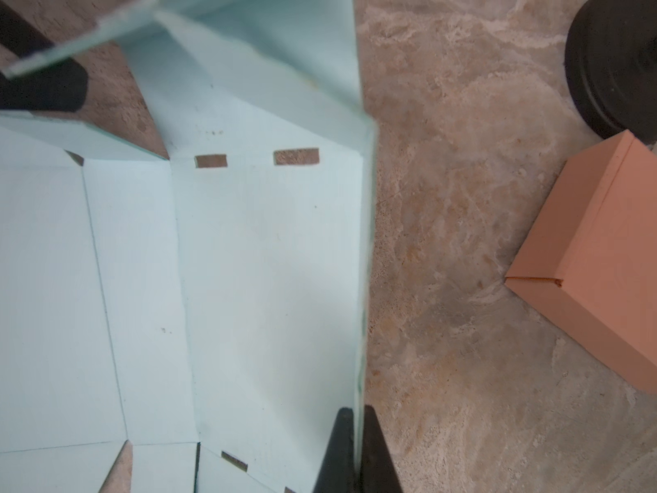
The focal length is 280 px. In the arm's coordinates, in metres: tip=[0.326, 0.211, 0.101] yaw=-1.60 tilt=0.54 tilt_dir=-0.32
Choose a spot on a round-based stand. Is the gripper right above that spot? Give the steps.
Round-based stand: pixel (639, 91)
Where the gripper would land: (324, 355)
Gap right in the picture ≈ 0.227 m
Gap up in the picture ≈ 0.173 m
Picture right, in the arm's axes = (cos(yaw), sin(yaw)) = (cos(-1.60), sin(-1.60)) = (-0.029, -1.000)
Picture up, in the arm's axes = (-sin(yaw), cos(yaw)) = (1.000, -0.029)
Move = gap right × picture right + gap up × picture up = 0.227 × (-0.029, -1.000) + 0.173 × (1.000, -0.029) = (0.166, -0.232) m
Target = tip + move = (0.326, 0.211) + (0.166, -0.232) = (0.492, -0.021) m
Distance to move = √(0.166² + (-0.232)²) = 0.285 m
Lined up (within 0.02 m)? 0.285 ≥ 0.02, so no
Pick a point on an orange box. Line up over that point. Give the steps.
Orange box: pixel (633, 268)
Where the gripper would land: (324, 355)
Gap right in the picture ≈ 0.186 m
Gap up in the picture ≈ 0.051 m
Picture right, in the arm's axes = (cos(yaw), sin(yaw)) = (cos(-1.60), sin(-1.60)) = (-0.029, -1.000)
Picture up, in the arm's axes = (-sin(yaw), cos(yaw)) = (1.000, -0.029)
Move = gap right × picture right + gap up × picture up = 0.186 × (-0.029, -1.000) + 0.051 × (1.000, -0.029) = (0.046, -0.187) m
Target = tip + move = (0.326, 0.211) + (0.046, -0.187) = (0.372, 0.024) m
Distance to move = √(0.046² + (-0.187)²) = 0.193 m
Lined up to begin with (within 0.02 m)? 0.193 ≥ 0.02, so no
